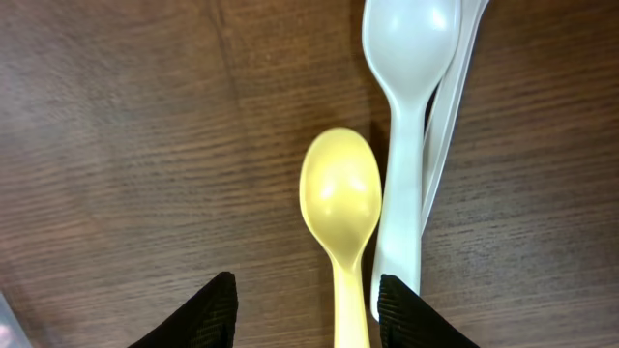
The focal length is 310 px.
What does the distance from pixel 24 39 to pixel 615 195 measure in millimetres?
249

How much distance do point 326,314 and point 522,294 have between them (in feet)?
0.317

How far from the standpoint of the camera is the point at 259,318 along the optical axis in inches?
6.04

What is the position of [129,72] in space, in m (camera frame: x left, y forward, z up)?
(0.068, 0.119, 0.038)

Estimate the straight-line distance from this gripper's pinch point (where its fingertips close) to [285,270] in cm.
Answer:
5.3

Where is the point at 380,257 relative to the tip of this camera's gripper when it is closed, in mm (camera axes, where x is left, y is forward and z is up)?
(-32, 39, -1)

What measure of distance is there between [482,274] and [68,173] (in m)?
0.191

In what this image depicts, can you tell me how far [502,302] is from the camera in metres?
0.153

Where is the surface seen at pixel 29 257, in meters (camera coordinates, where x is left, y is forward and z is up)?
(0.126, 0.141, -0.039)

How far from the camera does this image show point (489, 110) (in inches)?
4.95

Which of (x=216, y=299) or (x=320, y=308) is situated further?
(x=320, y=308)

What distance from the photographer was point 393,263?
0.132 meters

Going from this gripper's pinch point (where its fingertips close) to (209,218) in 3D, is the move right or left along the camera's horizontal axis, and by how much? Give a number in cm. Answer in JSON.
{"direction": "left", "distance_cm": 4.2}

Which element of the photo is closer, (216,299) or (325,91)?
(216,299)

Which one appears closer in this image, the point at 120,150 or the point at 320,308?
the point at 120,150

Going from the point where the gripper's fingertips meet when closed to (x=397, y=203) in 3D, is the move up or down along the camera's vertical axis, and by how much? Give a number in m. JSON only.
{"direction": "up", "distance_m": 0.023}

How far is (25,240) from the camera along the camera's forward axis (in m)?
0.139

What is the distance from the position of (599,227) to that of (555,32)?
0.091m

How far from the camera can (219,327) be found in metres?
0.078

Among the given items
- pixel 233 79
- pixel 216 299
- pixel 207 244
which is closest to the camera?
pixel 216 299

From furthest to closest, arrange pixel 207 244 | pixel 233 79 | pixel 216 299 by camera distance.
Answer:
pixel 207 244 > pixel 233 79 > pixel 216 299

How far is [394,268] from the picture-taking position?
13.3 centimetres

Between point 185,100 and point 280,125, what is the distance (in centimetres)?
3.8

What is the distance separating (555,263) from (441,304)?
0.057 metres

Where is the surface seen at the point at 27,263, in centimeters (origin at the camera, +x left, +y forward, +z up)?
(12.8, 14.2, -4.1)

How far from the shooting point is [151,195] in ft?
0.439

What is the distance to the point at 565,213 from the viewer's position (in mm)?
140
